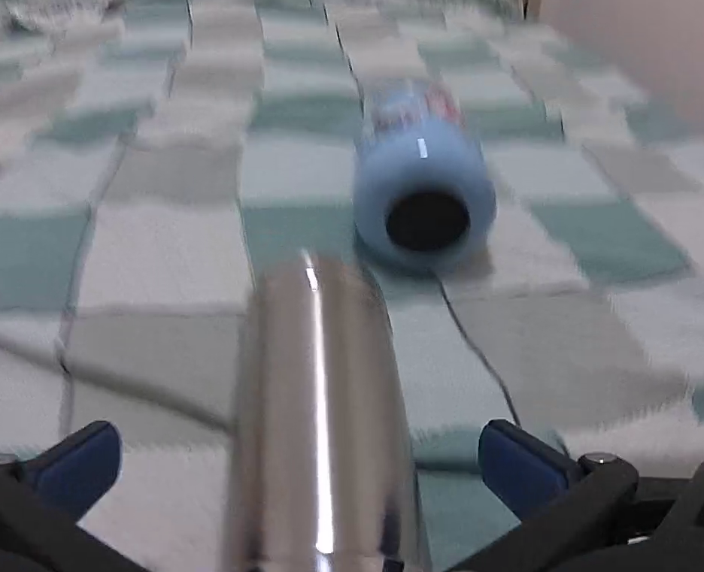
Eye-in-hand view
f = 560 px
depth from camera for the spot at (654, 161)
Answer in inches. The camera is 18.4 in from the spot at (654, 161).
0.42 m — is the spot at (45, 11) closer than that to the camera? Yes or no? No.
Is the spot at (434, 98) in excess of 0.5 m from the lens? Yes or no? No.
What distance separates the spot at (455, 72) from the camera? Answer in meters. It's roughly 0.617 m from the lens.
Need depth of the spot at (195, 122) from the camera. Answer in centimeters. The spot at (195, 122) sits about 45.1 cm away.
